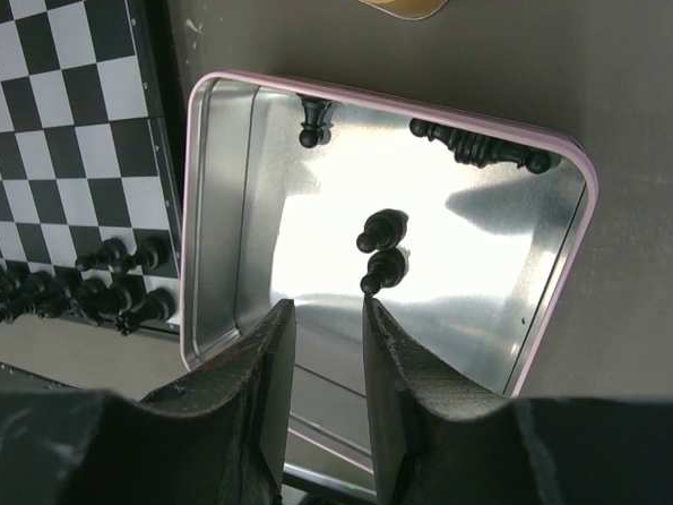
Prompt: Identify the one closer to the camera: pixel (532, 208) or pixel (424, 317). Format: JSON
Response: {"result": "pixel (532, 208)"}

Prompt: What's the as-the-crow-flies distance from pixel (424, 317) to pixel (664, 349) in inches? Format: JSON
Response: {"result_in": 4.5}

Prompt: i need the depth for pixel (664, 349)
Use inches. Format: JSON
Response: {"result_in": 8.1}

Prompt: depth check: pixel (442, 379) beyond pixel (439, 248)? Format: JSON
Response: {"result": false}

